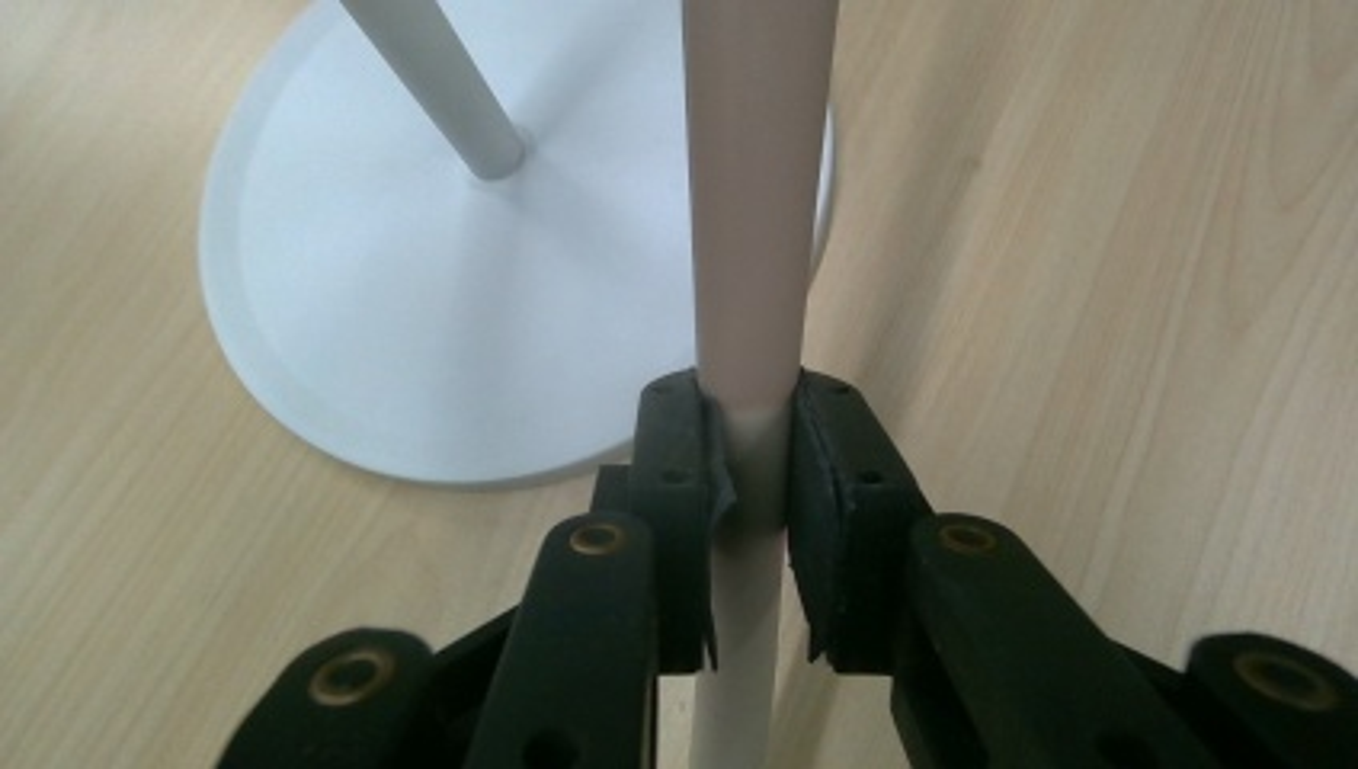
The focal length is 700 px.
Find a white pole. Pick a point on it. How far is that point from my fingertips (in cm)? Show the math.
Where the fingertips would meet: at (738, 431), depth: about 11.4 cm
White pole: at (449, 94), depth: about 18.5 cm
Forward = object depth - fingertip depth = 18.5 - 11.4 = 7.1 cm
Right of the fingertips: about -7.1 cm
Down from the fingertips: about -8.5 cm
Straight-line distance = sqrt(forward^2 + right^2 + down^2) = sqrt(7.1^2 + (-7.1)^2 + (-8.5)^2) = 13.2 cm
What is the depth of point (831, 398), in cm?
9.5
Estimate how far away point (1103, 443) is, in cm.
18.3
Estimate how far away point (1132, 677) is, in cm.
5.2
